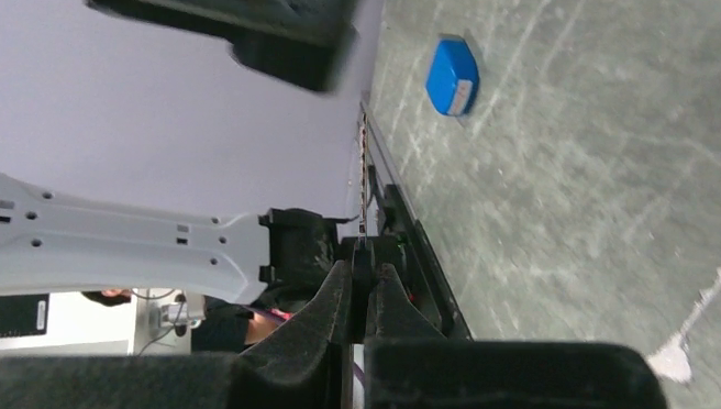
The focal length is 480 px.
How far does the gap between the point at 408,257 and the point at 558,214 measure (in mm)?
215

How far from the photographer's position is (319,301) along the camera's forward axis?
10.6cm

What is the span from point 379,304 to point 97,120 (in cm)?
63.8

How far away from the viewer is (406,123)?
0.488 metres

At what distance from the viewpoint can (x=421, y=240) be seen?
44.2 centimetres

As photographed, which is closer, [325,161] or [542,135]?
[542,135]

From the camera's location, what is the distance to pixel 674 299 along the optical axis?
171mm

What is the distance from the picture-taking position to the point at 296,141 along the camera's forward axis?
69.5 centimetres

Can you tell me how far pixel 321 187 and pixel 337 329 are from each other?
66.4 centimetres

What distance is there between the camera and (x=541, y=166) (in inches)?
10.07

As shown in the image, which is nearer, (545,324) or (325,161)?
(545,324)

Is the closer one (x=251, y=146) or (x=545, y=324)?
(x=545, y=324)

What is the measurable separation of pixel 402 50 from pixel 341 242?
21.2 cm

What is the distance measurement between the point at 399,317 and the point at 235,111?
0.604 meters

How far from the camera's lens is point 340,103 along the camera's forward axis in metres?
0.672

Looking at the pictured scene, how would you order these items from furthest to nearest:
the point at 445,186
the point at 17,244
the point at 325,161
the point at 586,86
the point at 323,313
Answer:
the point at 325,161 → the point at 445,186 → the point at 17,244 → the point at 586,86 → the point at 323,313

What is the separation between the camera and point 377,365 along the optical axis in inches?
1.28

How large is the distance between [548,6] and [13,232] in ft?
1.148

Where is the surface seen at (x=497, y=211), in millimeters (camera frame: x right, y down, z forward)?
(89, 5, 304)

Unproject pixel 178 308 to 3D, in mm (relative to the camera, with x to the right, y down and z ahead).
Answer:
(-353, 203, 945)

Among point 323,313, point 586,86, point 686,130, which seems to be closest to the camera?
point 323,313

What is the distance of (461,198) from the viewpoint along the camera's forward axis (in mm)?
358

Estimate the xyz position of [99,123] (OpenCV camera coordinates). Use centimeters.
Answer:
(-33.4, -10.3, 63.0)
